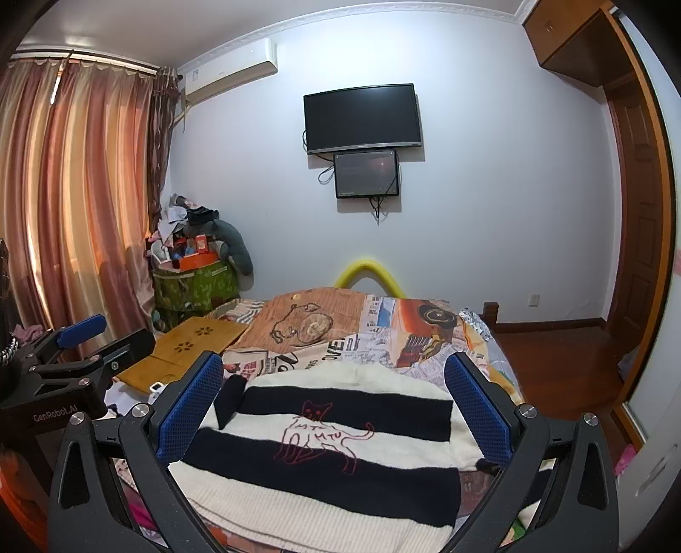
distance from pixel (x=420, y=425) to pixel (x=403, y=198) (feet)? -> 4.7
Depth estimate for pixel (x=524, y=224), please. (Unit: feet) -> 4.5
Say which is nearer to the lens: pixel (x=420, y=425) or pixel (x=459, y=198). -> pixel (x=420, y=425)
Distance of pixel (x=361, y=60) relative to pixel (x=552, y=220) (feet)? -> 5.6
What is the depth value of pixel (x=361, y=60) (feet)? -> 4.3
Quick one: depth of pixel (x=403, y=198) (feet)? -> 5.1
